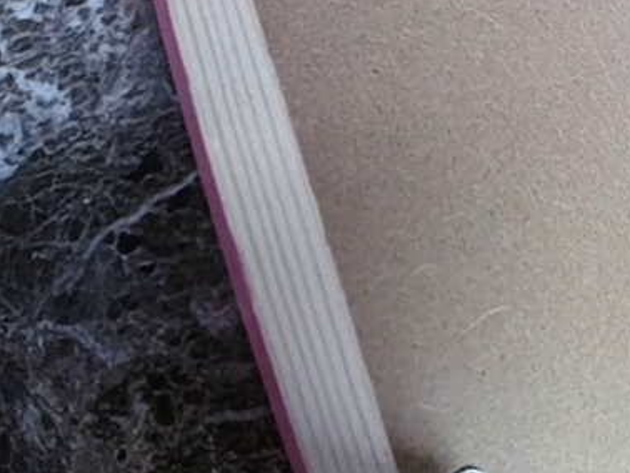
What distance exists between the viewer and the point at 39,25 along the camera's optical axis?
0.320ft

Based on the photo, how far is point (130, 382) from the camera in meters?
0.098

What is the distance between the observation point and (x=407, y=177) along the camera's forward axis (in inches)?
4.18

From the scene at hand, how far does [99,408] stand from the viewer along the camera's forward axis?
3.77 inches

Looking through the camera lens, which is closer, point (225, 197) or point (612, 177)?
point (225, 197)

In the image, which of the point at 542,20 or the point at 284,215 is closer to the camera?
the point at 284,215

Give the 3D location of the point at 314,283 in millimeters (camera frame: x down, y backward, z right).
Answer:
(7, -90, 0)

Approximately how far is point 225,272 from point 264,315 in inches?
0.75

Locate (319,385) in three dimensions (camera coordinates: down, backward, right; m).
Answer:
(0.024, -0.088, 0.001)

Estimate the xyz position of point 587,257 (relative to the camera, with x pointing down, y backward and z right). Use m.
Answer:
(0.005, -0.115, 0.059)

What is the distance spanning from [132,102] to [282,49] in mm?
30

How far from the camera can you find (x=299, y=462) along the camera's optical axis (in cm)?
8.8

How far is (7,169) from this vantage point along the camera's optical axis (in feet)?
0.310

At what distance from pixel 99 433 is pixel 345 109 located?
75 mm

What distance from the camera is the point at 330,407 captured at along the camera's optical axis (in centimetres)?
8.8

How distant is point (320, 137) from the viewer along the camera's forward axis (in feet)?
0.336

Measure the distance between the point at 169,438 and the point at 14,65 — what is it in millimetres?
76

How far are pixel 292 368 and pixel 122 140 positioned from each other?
0.169 feet

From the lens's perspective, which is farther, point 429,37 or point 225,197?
point 429,37

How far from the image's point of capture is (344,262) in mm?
101
